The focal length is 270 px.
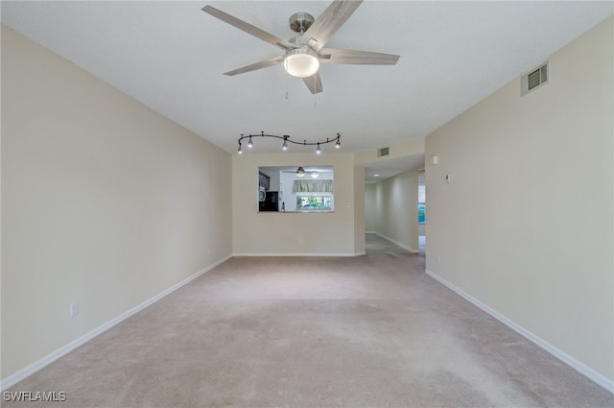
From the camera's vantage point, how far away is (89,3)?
1.66 metres

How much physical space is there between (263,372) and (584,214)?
259 cm

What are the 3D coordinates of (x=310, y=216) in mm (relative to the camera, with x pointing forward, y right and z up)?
(6551, 81, -300)

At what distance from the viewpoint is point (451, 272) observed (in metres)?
3.92

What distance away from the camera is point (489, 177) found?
9.91 feet

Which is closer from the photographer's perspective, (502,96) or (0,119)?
(0,119)

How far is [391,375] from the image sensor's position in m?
1.95

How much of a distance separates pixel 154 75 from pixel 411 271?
15.7 feet

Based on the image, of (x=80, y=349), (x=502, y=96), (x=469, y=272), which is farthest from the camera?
(x=469, y=272)

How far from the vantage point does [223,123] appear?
402 cm

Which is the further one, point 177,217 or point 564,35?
point 177,217

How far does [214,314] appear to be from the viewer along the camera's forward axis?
3.04m

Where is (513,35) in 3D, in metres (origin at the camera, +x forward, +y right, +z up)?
(1.97, 1.49, 1.22)

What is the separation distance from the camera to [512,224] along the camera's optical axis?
2680mm

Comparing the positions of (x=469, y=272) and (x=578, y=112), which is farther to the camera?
(x=469, y=272)

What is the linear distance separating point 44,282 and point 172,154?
2224 millimetres

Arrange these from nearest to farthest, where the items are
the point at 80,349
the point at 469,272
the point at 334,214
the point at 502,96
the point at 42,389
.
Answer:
the point at 42,389 → the point at 80,349 → the point at 502,96 → the point at 469,272 → the point at 334,214

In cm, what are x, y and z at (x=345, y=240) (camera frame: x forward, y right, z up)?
(650, 93, -87)

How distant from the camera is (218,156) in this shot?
5.64 metres

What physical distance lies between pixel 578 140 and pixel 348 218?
4.65 metres

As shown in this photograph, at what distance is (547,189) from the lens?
2270 mm

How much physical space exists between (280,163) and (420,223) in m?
8.47

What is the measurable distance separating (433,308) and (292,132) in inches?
129
